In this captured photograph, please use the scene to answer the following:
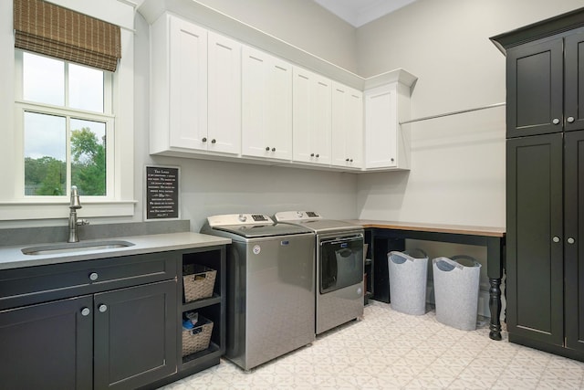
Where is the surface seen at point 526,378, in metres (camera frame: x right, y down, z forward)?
(1.51, 1.18, 2.10)

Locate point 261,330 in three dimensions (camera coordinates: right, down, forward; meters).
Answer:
(-0.21, 0.92, 2.24)

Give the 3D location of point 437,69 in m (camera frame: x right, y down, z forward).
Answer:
(1.60, -1.37, 3.61)

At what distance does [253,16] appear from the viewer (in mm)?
3160

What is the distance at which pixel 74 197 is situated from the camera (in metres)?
2.01

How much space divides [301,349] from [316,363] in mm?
237

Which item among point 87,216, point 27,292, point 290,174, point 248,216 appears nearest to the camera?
point 27,292

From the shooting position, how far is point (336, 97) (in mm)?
3461

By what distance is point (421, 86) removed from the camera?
374 cm

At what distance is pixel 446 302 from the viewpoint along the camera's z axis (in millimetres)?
2959

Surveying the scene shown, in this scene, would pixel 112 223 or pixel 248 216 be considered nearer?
pixel 112 223

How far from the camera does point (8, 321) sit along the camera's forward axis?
56.6 inches

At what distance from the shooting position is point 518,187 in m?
2.52

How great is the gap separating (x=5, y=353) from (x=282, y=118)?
92.0 inches

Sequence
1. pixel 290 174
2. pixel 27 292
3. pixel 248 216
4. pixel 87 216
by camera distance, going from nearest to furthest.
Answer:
1. pixel 27 292
2. pixel 87 216
3. pixel 248 216
4. pixel 290 174

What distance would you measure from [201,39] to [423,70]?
255cm

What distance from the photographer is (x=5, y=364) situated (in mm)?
1430

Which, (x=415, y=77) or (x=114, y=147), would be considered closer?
(x=114, y=147)

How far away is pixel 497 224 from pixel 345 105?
76.1 inches

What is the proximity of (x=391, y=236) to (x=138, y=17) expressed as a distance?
292 centimetres

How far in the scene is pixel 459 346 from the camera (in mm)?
2557

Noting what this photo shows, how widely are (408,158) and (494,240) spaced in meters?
1.38

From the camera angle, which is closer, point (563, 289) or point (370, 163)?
point (563, 289)
